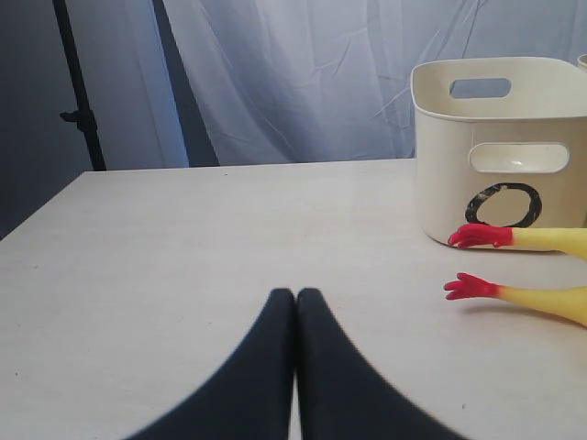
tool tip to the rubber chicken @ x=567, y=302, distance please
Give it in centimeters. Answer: 31.4
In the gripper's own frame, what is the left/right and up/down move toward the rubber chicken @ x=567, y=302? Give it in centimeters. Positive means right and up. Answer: 20.9, -12.5
